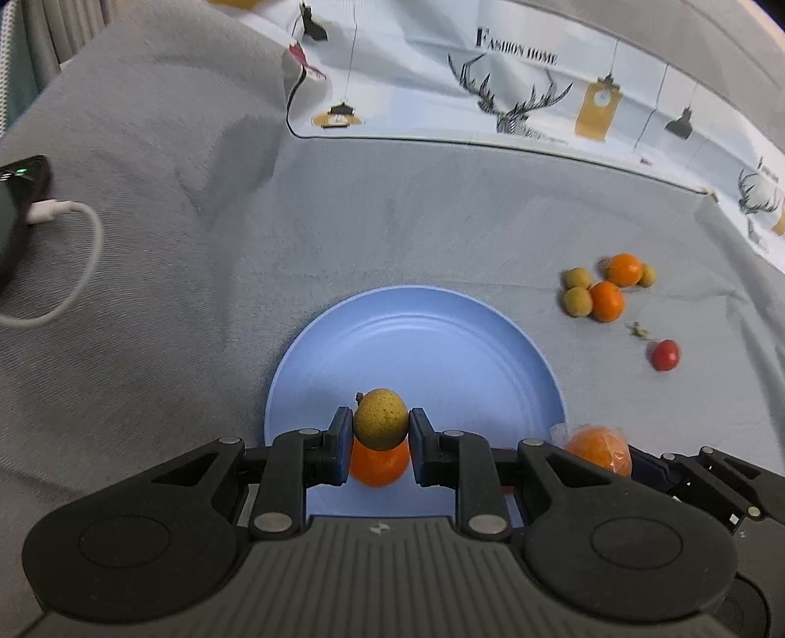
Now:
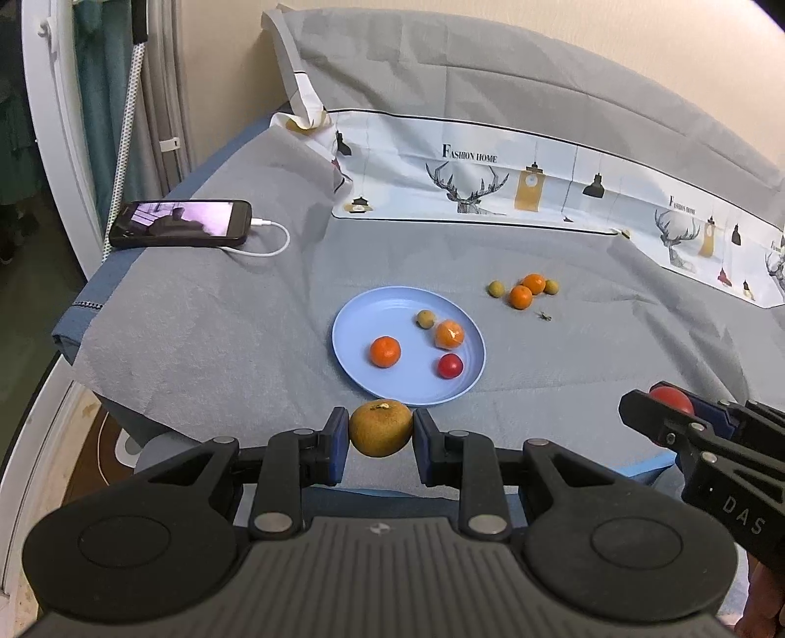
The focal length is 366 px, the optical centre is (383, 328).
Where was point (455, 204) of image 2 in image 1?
[492, 119]
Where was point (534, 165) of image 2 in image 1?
[608, 77]
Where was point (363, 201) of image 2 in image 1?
[347, 110]
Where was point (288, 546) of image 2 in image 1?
on the gripper
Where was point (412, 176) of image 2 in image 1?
[426, 73]
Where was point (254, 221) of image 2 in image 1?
[43, 214]
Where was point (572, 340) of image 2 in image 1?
[671, 376]
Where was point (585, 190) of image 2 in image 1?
[669, 125]
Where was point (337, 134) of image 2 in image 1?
[303, 7]
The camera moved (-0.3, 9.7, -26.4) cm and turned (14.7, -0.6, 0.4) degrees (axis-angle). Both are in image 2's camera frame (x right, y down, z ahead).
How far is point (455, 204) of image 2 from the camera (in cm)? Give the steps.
In image 1: (492, 119)
Lens distortion: too large to triangulate
Depth by eye ~ 75.9 cm
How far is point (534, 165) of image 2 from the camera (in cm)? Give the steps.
In image 1: (608, 77)
Lens distortion: too large to triangulate
Depth by eye ~ 71.1 cm
